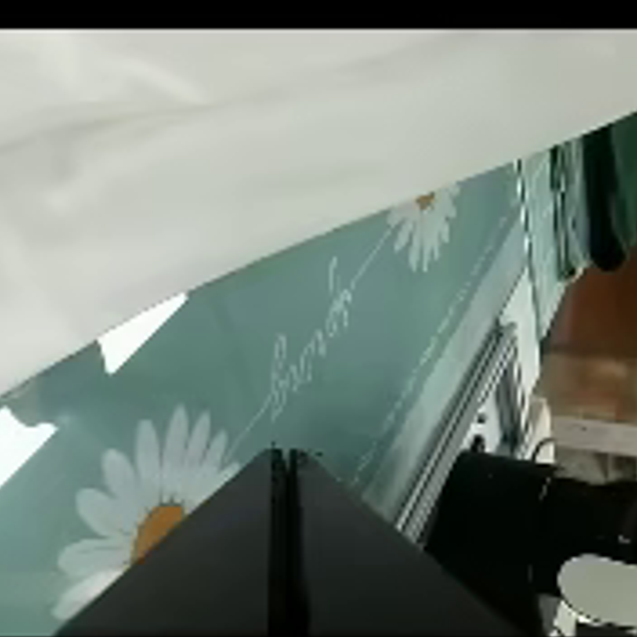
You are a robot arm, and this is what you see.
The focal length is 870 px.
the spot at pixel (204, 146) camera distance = 36.6 centimeters
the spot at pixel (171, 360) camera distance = 36.3 centimeters
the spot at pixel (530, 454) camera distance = 85.7 centimeters
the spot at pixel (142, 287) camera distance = 34.2 centimeters
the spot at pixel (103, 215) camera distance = 31.8 centimeters
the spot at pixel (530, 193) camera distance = 80.3 centimeters
